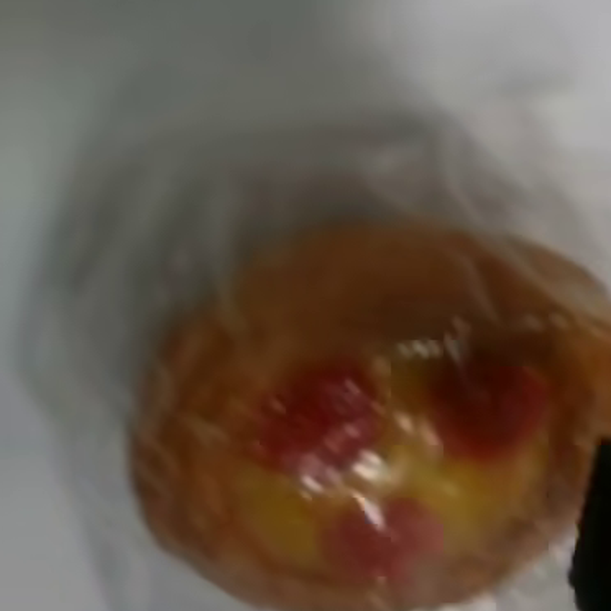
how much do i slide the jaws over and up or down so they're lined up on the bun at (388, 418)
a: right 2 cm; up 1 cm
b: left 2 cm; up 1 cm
a: right 2 cm; up 1 cm
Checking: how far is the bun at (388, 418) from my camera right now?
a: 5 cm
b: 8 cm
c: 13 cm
c: 13 cm
